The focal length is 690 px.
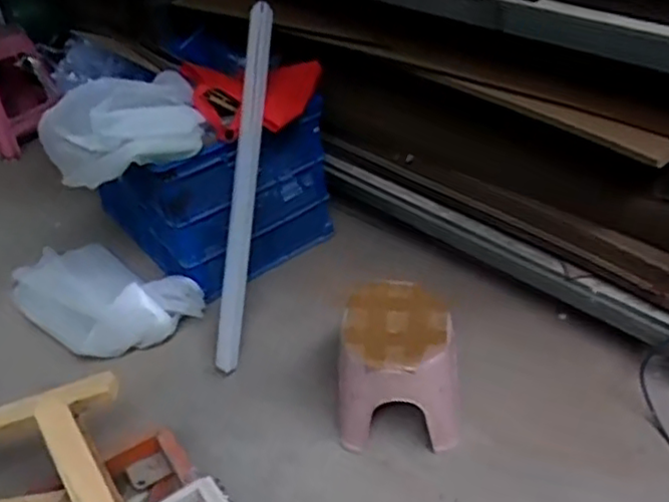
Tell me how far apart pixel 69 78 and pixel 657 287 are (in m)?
1.71

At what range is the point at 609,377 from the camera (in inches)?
69.20

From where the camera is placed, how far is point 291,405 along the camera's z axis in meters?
1.72

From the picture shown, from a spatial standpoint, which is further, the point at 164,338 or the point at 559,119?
the point at 164,338

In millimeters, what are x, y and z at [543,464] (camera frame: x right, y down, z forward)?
(464, 474, 1524)

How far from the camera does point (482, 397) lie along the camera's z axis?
1.55 metres

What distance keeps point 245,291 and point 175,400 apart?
374 mm

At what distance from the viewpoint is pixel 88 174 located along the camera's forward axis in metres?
1.71

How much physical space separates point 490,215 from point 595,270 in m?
0.32

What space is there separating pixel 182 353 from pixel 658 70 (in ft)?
4.29

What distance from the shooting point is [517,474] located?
59.02 inches

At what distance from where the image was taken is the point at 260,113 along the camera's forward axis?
70.31 inches

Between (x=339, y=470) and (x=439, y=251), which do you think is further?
(x=439, y=251)

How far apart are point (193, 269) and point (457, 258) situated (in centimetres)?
77.7

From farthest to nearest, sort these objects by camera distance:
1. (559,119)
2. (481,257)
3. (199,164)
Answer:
(481,257), (199,164), (559,119)

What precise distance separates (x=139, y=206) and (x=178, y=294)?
0.27 meters

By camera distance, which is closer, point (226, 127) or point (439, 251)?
point (226, 127)

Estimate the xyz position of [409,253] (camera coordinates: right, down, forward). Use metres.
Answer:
(0.235, 0.008, 2.137)

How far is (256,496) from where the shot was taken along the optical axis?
152.4 centimetres

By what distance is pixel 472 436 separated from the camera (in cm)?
151.2

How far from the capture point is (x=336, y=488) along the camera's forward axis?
150.5cm

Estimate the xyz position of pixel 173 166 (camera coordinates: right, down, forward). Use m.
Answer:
(-0.414, -0.218, 1.760)

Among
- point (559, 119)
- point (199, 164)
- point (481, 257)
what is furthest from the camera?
point (481, 257)
